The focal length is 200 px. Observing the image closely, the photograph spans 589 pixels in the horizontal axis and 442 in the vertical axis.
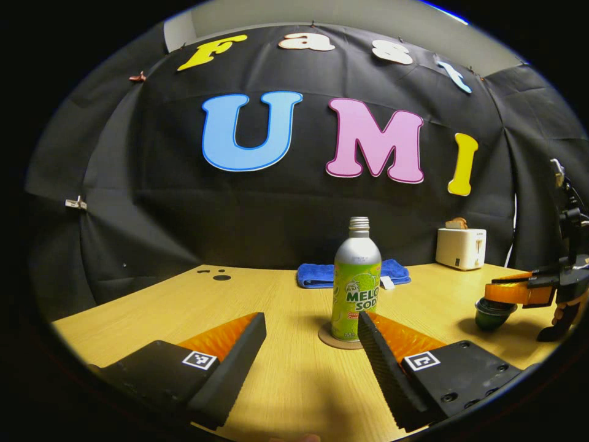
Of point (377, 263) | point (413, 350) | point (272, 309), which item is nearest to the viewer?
point (413, 350)

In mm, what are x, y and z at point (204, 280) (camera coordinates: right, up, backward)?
(-252, -184, -480)

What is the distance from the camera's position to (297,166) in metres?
0.567

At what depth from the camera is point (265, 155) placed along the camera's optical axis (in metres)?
0.547

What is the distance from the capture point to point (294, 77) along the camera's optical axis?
51.7 cm

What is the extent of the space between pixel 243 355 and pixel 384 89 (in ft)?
2.850

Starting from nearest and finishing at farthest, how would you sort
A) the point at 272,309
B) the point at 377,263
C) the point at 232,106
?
the point at 377,263 < the point at 272,309 < the point at 232,106

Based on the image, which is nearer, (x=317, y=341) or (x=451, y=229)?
(x=317, y=341)

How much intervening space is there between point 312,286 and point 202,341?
0.403 m

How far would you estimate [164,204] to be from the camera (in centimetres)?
57.7

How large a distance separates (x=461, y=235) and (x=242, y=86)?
96.8 centimetres

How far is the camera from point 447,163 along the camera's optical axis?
57.0cm

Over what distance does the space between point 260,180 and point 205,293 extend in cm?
38.6

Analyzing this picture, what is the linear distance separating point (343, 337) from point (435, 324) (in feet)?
0.535

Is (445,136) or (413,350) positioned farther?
(445,136)

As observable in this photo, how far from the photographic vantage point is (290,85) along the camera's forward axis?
523 millimetres

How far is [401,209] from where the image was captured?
600mm

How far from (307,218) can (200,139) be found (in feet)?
1.534

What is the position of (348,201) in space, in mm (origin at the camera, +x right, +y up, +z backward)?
(166, 71, -591)

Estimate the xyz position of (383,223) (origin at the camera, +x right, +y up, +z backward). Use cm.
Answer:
(29.7, -0.8, -60.5)

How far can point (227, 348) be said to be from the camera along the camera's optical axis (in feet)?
0.271

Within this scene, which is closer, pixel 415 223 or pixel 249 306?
pixel 249 306

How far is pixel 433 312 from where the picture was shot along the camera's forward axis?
10.16 inches
